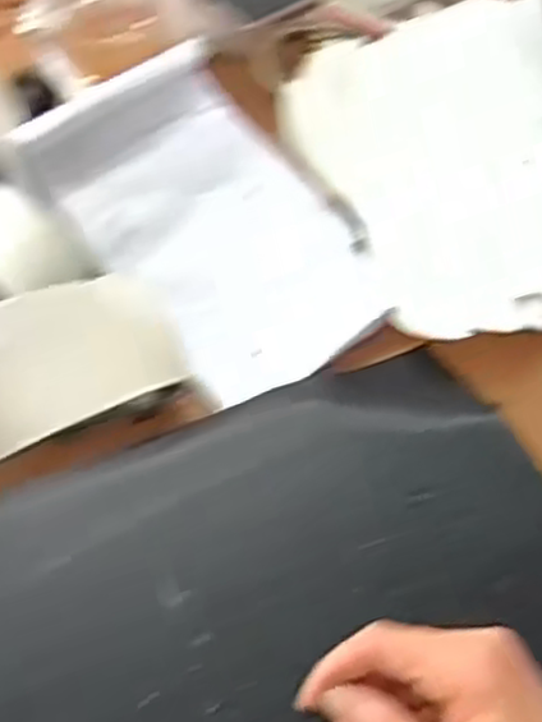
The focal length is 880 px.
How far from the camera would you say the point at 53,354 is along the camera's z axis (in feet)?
1.505

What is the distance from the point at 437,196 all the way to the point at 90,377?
0.276 metres

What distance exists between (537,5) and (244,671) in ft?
1.673

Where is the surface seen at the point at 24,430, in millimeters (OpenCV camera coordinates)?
(-130, 37, 462)

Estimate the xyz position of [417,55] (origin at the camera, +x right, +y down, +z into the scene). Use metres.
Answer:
(0.102, -0.214, 0.631)

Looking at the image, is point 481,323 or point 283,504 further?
point 481,323

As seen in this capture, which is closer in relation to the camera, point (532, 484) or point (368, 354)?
point (532, 484)

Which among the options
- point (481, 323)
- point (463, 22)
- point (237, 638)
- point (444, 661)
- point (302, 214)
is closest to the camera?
point (444, 661)

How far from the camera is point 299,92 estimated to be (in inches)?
23.71

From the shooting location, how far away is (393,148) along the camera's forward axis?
60.7 cm

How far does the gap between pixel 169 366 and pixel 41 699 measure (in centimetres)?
18.3

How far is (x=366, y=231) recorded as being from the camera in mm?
574

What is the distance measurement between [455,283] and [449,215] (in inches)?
2.49

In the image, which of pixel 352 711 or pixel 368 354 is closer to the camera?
pixel 352 711

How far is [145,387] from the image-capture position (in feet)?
1.554

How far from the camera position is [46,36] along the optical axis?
2.112 feet

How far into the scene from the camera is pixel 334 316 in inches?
21.16

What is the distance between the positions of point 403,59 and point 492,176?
0.106 metres

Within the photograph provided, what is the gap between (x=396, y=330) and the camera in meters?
0.531

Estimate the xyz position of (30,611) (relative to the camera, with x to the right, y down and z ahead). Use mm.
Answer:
(-115, 120, 412)

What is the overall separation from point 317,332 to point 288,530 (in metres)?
0.138

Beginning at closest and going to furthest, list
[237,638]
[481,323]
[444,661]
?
1. [444,661]
2. [237,638]
3. [481,323]

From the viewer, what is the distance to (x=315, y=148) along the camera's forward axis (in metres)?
0.592
